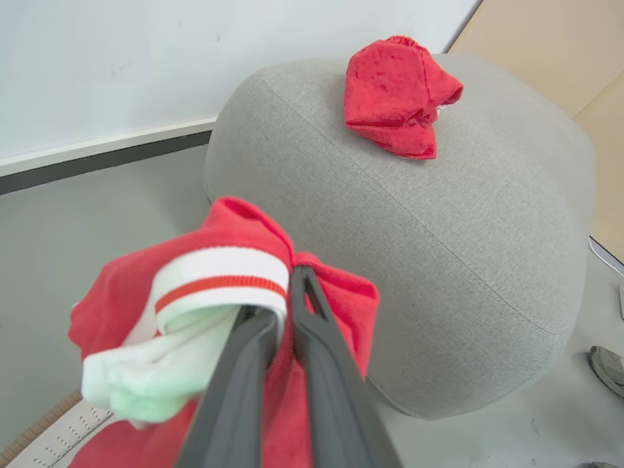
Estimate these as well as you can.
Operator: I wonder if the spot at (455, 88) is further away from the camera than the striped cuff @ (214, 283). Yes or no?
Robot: Yes.
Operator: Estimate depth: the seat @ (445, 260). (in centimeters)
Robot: 36.7 centimeters.
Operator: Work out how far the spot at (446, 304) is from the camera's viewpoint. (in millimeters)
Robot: 366 millimeters.
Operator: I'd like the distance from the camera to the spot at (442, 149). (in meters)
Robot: 0.440 meters.
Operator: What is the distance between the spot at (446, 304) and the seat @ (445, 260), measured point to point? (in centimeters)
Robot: 4.9 centimeters.
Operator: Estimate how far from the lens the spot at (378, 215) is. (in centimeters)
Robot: 38.6 centimeters.
